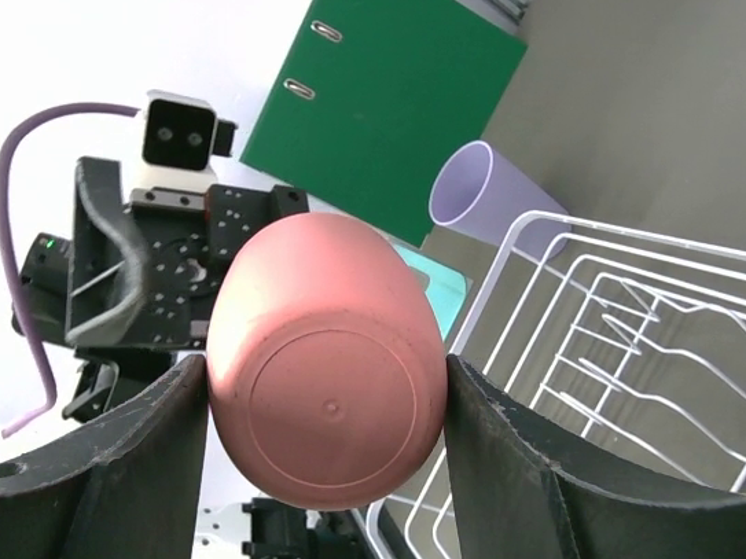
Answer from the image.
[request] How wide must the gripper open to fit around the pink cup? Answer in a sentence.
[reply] I'd say 5.3 cm.
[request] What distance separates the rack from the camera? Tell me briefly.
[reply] Depth: 40.9 cm.
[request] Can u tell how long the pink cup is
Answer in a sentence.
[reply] It measures roughly 8.3 cm.
